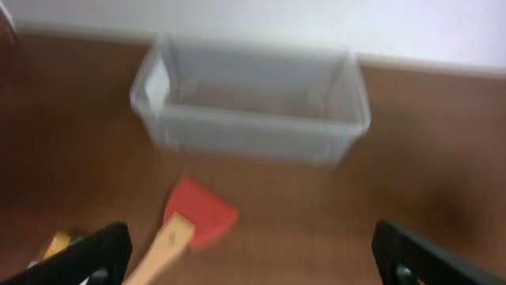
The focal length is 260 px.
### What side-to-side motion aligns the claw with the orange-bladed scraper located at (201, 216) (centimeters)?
My estimate is 6.7cm left.

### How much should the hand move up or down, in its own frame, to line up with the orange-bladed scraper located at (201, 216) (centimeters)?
Shift 15.8cm down.

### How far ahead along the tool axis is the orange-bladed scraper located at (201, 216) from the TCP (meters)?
Roughly 0.184m ahead of the tips.

